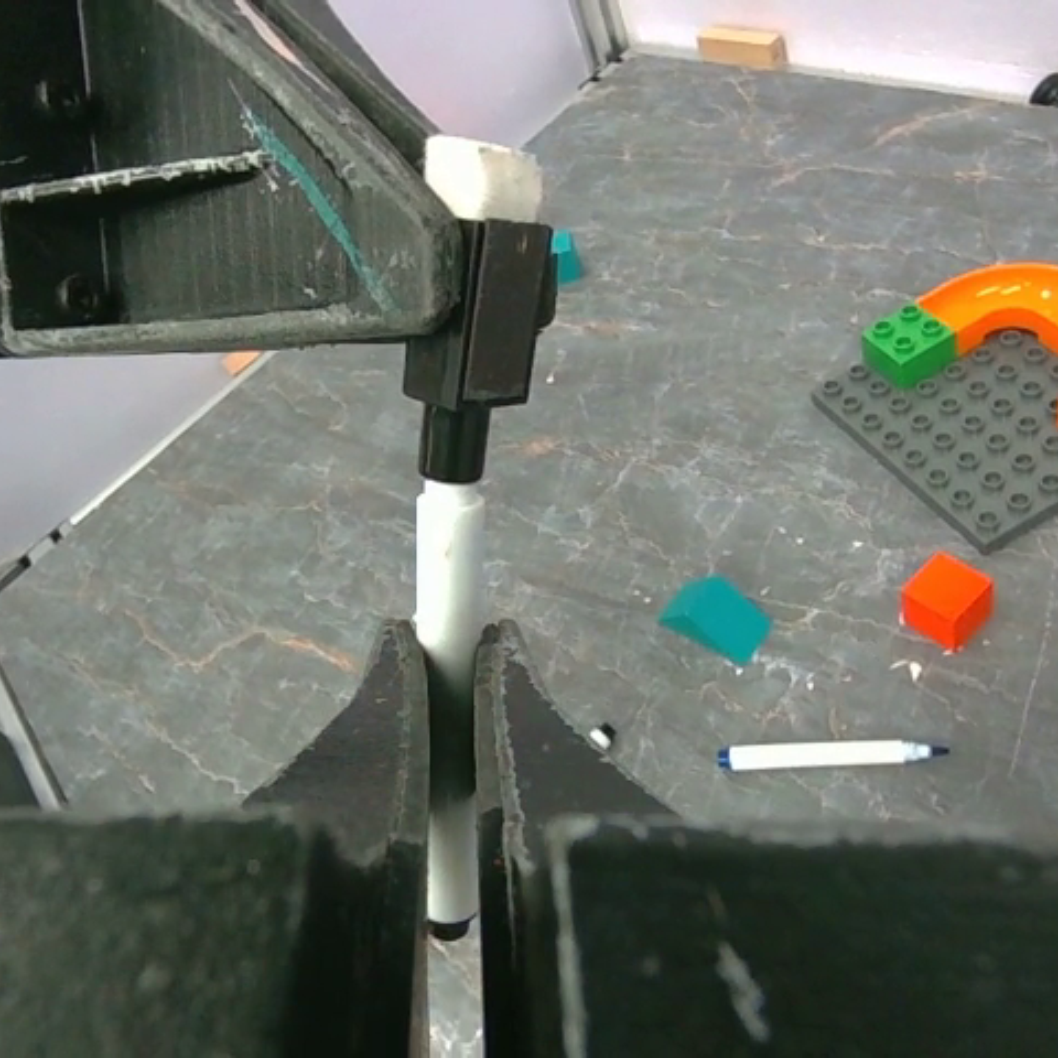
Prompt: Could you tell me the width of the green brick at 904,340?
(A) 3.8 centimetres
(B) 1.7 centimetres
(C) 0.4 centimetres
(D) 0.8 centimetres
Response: (A)

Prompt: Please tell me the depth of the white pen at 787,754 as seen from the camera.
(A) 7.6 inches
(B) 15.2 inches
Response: (B)

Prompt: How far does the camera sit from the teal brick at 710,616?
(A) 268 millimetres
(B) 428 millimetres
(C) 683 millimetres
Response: (B)

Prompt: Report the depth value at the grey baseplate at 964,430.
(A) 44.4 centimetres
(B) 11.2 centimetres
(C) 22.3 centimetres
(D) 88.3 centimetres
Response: (A)

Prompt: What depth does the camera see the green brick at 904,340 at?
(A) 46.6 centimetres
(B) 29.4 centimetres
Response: (A)

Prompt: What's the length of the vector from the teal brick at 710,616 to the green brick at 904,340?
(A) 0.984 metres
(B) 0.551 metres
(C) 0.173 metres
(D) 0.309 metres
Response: (C)

